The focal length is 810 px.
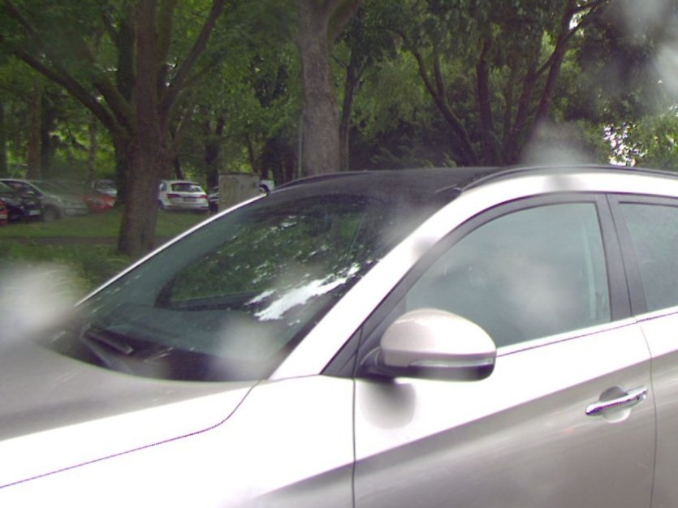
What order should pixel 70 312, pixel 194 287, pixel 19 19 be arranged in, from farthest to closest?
1. pixel 19 19
2. pixel 194 287
3. pixel 70 312

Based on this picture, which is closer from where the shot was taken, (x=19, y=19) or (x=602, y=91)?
(x=602, y=91)

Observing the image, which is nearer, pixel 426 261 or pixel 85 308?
pixel 85 308

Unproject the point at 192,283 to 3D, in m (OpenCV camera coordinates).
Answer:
(-0.55, 0.11, 3.19)

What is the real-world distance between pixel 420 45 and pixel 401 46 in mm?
247

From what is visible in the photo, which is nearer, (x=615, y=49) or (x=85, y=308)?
(x=85, y=308)

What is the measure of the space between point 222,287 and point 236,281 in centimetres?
9

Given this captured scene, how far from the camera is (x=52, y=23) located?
18.8 m

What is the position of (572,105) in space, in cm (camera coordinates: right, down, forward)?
(749, -458, 2487)

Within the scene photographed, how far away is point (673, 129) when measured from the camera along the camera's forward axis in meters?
23.8

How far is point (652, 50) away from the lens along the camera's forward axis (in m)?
12.1

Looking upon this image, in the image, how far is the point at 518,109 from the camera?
21888 millimetres

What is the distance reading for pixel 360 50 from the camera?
2265 cm

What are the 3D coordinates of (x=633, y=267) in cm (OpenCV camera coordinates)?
(100, 4, 262)

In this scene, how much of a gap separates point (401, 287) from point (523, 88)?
19.6 meters

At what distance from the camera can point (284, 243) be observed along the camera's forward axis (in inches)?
126

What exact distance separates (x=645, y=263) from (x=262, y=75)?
54.6 meters

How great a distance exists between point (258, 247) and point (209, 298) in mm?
327

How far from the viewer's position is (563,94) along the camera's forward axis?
24.2 metres

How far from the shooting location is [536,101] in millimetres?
23118

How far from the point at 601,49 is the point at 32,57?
37.3 ft

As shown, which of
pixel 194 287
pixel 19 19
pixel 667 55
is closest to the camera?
pixel 194 287

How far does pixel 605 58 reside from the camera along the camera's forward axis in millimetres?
13033
